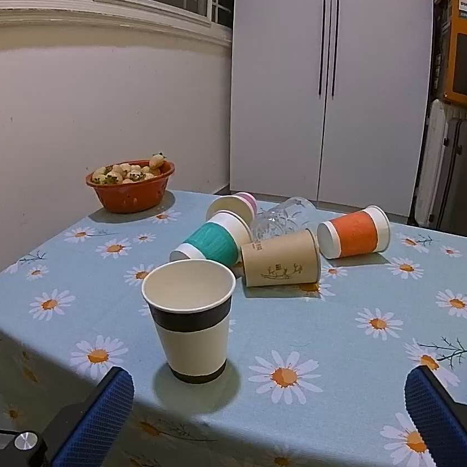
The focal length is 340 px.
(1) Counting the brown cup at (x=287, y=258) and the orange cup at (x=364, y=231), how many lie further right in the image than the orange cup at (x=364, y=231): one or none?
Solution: None
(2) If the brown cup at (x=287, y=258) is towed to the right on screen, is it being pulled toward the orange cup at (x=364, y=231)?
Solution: Yes
